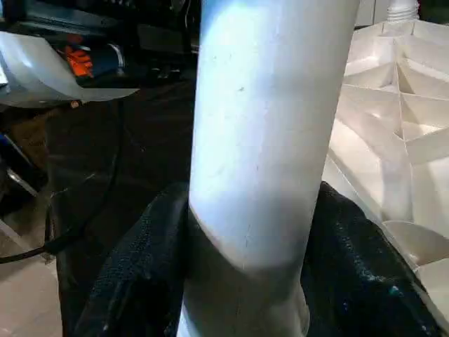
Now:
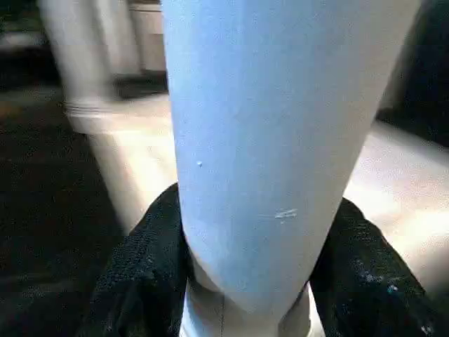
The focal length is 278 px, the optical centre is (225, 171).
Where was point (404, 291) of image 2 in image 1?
on the gripper
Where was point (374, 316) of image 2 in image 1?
on the gripper
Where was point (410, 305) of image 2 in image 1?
on the gripper
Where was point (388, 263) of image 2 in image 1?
on the gripper
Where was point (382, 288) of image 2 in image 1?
on the gripper
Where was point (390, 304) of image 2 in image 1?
on the gripper
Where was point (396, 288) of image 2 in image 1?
on the gripper
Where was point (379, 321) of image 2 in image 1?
on the gripper
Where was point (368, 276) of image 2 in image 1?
on the gripper
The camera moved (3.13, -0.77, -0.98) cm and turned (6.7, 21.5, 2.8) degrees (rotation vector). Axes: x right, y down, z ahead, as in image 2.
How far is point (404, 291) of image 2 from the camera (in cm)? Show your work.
Match in image 1: it moves with the camera, so can't triangulate
Depth ≈ 5.7 cm
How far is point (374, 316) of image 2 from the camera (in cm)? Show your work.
Match in image 1: it moves with the camera, so can't triangulate
Depth ≈ 6.2 cm
